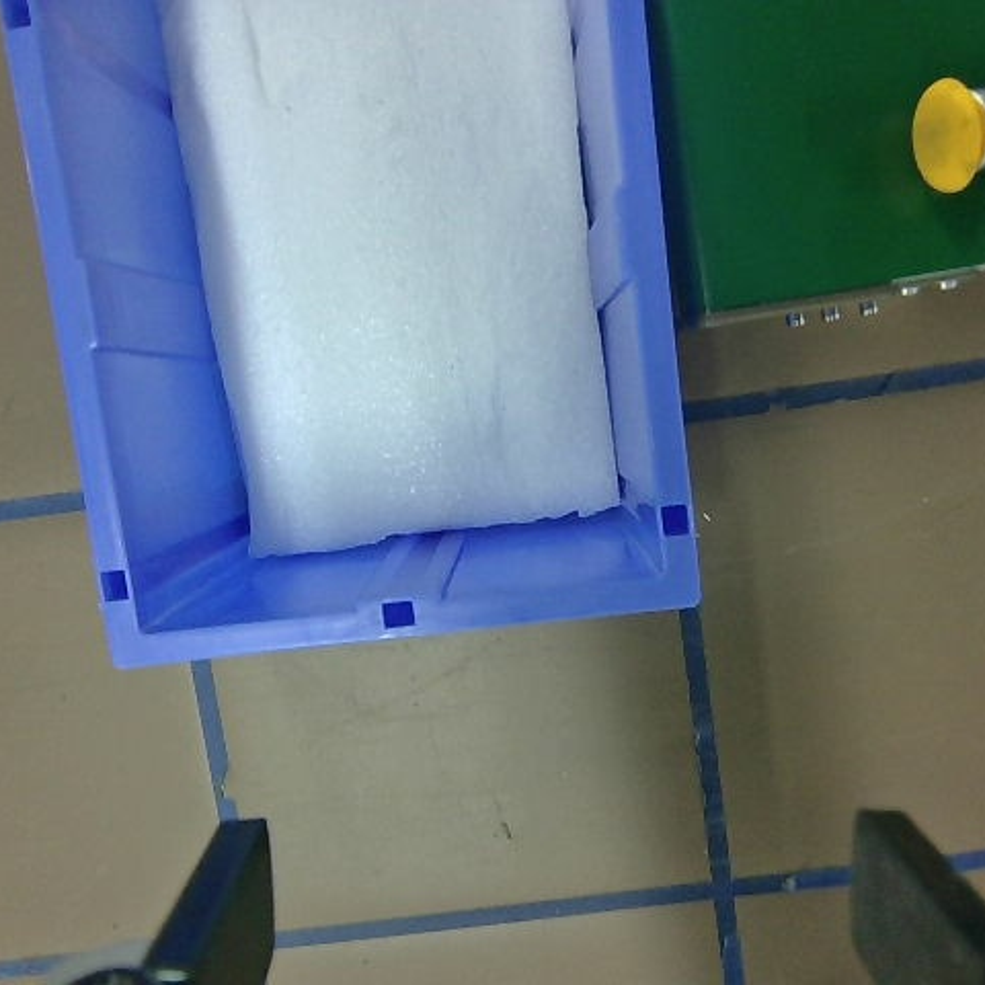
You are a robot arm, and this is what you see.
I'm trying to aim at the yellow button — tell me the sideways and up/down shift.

right 15.6 cm; up 17.1 cm

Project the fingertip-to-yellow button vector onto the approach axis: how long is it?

19.7 cm

